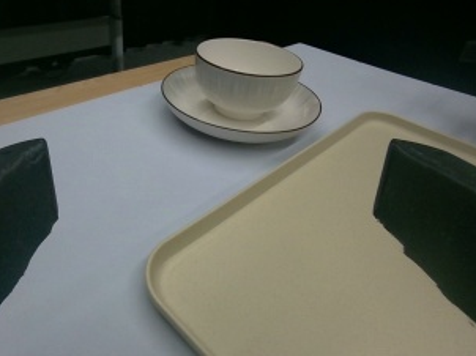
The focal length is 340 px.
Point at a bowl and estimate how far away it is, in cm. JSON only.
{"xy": [251, 57], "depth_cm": 41.3}
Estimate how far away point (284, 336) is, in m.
0.19
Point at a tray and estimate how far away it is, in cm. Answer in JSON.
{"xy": [286, 278], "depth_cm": 22.5}
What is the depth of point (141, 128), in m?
0.37
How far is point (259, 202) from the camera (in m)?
0.28
